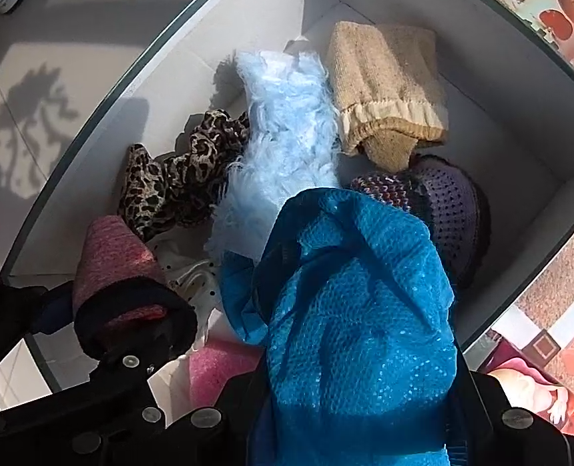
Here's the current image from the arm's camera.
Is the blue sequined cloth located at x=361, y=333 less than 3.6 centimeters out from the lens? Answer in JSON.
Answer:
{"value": false}
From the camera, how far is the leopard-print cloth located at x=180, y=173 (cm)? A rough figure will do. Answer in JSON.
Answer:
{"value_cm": 23}
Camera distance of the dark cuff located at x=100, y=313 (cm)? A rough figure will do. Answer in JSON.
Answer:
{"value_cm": 17}
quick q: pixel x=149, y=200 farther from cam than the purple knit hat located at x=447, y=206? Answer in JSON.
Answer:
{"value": true}
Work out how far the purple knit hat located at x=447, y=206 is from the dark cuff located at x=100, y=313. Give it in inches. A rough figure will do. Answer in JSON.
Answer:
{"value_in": 7}
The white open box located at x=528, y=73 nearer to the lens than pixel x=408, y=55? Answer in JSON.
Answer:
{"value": true}
